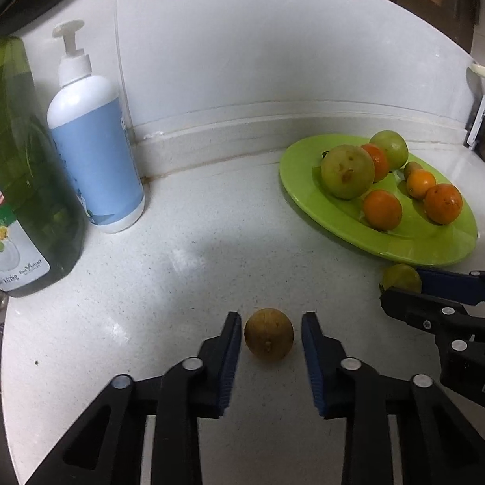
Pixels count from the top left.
[request] What's the grasp width for the brown fruit at column 269, row 333?
[reply] 27 millimetres
